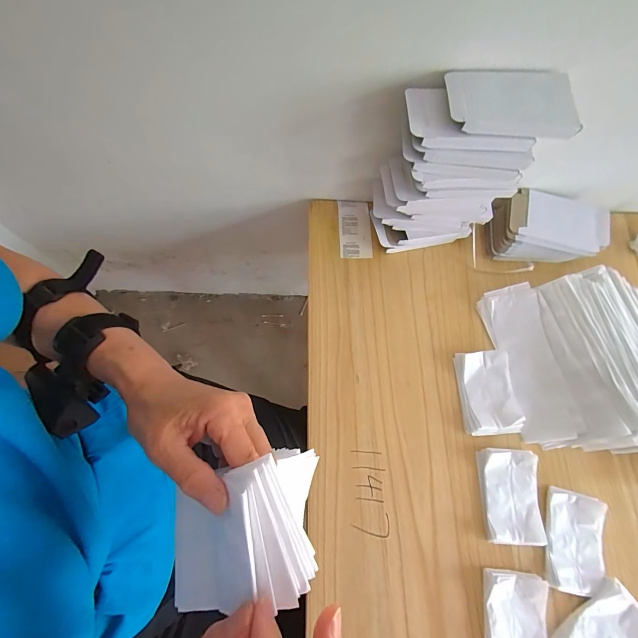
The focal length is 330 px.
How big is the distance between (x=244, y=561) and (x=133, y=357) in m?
0.166

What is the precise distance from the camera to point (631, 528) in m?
0.493

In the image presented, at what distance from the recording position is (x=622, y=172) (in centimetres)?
60.1

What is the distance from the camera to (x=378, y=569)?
46.9 cm

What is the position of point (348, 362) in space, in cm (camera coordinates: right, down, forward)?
(4.9, 7.2, 55.2)

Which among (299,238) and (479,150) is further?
(299,238)

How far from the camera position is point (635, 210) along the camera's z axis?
0.657m

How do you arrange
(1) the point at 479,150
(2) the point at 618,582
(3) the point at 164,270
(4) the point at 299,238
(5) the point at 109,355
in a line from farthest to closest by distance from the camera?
(3) the point at 164,270
(4) the point at 299,238
(2) the point at 618,582
(1) the point at 479,150
(5) the point at 109,355

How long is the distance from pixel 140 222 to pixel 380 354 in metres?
0.561

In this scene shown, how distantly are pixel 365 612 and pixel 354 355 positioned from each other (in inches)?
13.95

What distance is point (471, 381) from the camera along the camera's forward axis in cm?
54.6

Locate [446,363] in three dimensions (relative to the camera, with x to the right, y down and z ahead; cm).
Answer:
(21.5, 7.6, 55.9)

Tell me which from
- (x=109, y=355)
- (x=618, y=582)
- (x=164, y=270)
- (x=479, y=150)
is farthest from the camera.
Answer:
(x=164, y=270)

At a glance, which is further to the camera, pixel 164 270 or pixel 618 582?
pixel 164 270

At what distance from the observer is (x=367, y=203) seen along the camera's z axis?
0.634 metres

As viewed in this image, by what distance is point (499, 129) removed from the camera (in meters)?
0.393

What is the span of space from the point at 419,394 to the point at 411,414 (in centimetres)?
3.5

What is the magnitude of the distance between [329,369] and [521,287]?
0.358m

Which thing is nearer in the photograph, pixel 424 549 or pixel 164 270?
pixel 424 549

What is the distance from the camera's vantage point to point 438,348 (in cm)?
56.7

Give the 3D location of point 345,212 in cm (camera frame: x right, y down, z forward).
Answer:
(5.2, -20.4, 63.4)

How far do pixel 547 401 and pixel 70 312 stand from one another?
0.643 metres

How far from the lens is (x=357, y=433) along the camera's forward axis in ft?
1.716
